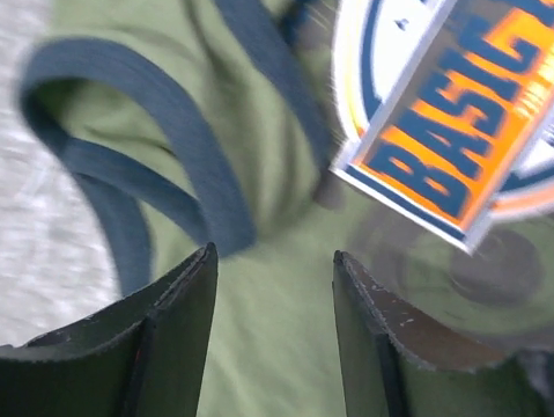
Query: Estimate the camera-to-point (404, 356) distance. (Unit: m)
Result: Around 0.065 metres.
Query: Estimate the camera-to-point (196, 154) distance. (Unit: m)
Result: Around 0.161 metres.
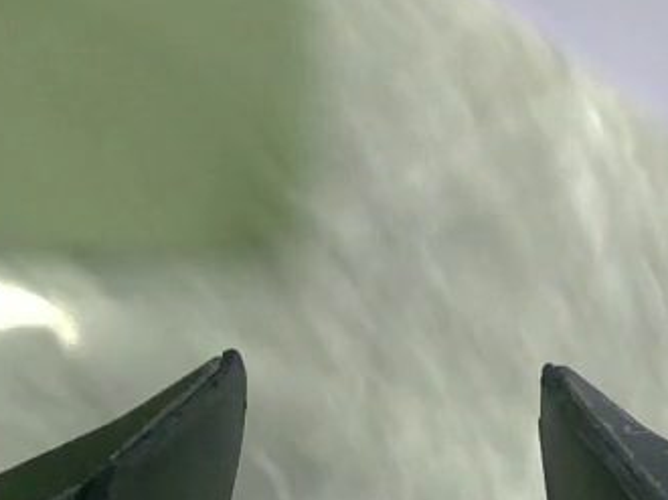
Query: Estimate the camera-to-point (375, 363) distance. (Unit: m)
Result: Around 0.390 metres.
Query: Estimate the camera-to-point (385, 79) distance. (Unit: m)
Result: Around 0.409 metres.
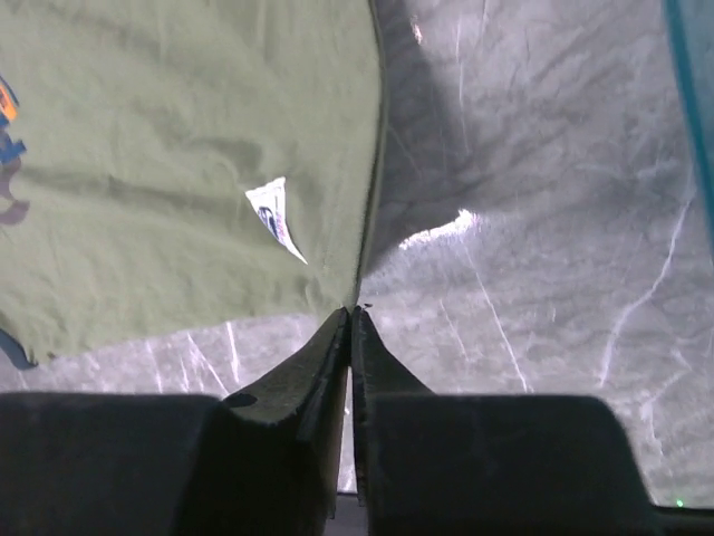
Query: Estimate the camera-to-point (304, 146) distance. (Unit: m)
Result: Around 0.210 metres.
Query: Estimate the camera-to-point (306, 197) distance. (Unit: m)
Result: Around 0.221 metres.
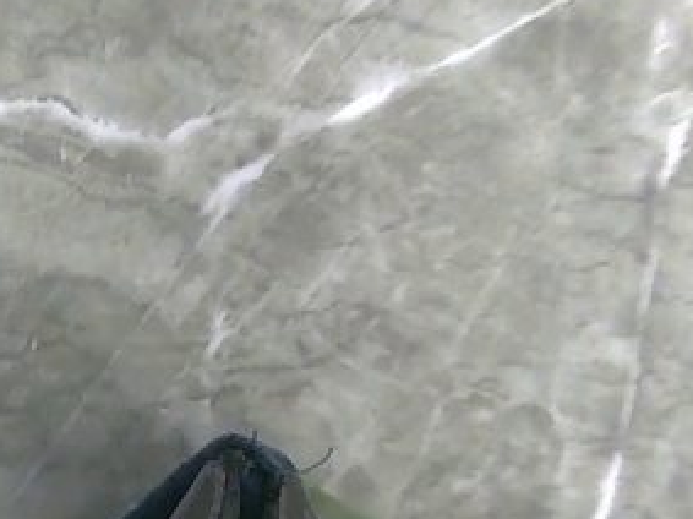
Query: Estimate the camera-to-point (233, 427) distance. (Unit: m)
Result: Around 0.214 metres.
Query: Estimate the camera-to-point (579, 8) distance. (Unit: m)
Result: Around 0.273 metres.
